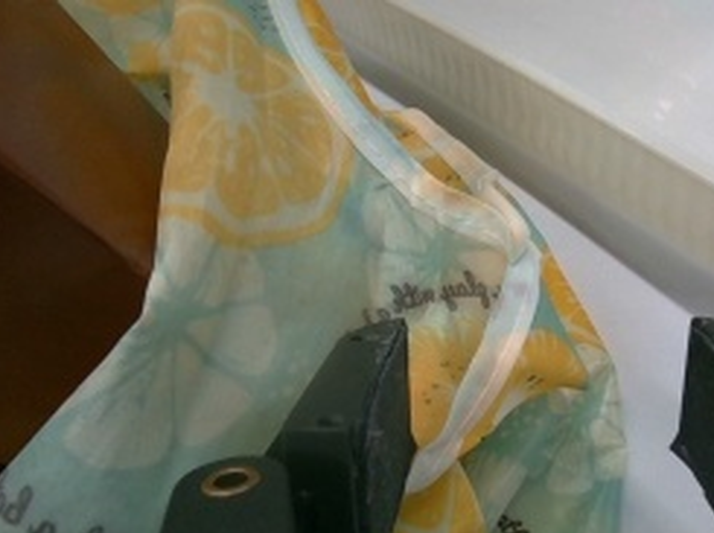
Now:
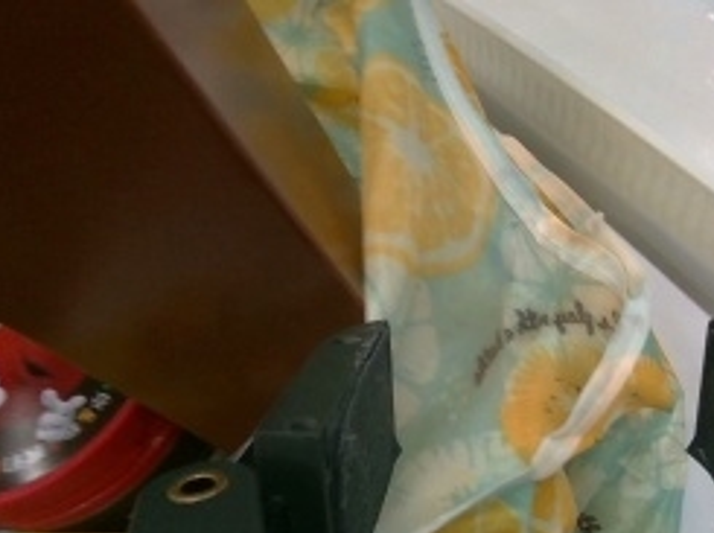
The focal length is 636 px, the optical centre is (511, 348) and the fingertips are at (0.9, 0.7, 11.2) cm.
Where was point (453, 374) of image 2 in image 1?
[299, 362]
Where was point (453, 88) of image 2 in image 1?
[298, 39]
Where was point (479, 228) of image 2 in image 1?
[330, 190]
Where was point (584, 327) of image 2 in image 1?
[478, 301]
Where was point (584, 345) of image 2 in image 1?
[480, 321]
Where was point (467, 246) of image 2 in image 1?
[314, 210]
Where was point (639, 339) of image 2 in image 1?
[527, 311]
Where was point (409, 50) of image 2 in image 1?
[243, 1]
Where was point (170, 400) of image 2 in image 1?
out of view
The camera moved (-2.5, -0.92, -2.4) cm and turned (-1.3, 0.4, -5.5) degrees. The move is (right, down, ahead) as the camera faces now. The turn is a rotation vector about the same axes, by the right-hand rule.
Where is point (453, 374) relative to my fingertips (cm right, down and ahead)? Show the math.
Same point in image 1: (299, 362)
Lens distortion: small
Corrected for the turn = (299, 362) rotated by (1.3, -0.4, 5.5) degrees = (294, 327)
Parallax in x = 294 − 453 = -159 px
Pixels from centre = 294 − 511 = -217 px
Depth = (focal length × move right − pixels from centre × move ahead) ÷ parallax = (636 × (-2.5) − (-217) × (-2.4)) ÷ (-159) = (-1590 − 520.8) ÷ (-159) = -2110.8 ÷ (-159) = 13.3 cm
Right of the camera = (x − centre x) × depth ÷ focal length = (453 − 511) × 13.3 ÷ 636 = -1.2 cm
Down from the camera = (y − centre y) × depth ÷ focal length = (374 − 348) × 13.3 ÷ 636 = 0.5 cm
Offset = (right, down, depth) − fingertips = (-1.2, 0.5, 13.3) − (0.9, 0.7, 11.2) = (-2.1, -0.2, 2.1) cm
Is that point where the fingertips would close? no
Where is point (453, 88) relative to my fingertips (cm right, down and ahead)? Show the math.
Same point in image 1: (298, 39)
Lens distortion: small
Corrected for the turn = (298, 39) rotated by (1.3, -0.4, 5.5) degrees = (322, 1)
Parallax in x = 322 − 453 = -131 px
Pixels from centre = 322 − 511 = -189 px
Depth = (focal length × move right − pixels from centre × move ahead) ÷ parallax = (636 × (-2.5) − (-189) × (-2.4)) ÷ (-131) = (-1590 − 453.6) ÷ (-131) = -2043.6 ÷ (-131) = 15.6 cm
Right of the camera = (x − centre x) × depth ÷ focal length = (453 − 511) × 15.6 ÷ 636 = -1.4 cm
Down from the camera = (y − centre y) × depth ÷ focal length = (88 − 348) × 15.6 ÷ 636 = -6.4 cm
Offset = (right, down, depth) − fingertips = (-1.4, -6.4, 15.6) − (0.9, 0.7, 11.2) = (-2.3, -7.1, 4.4) cm
Is that point where the fingertips would close? no
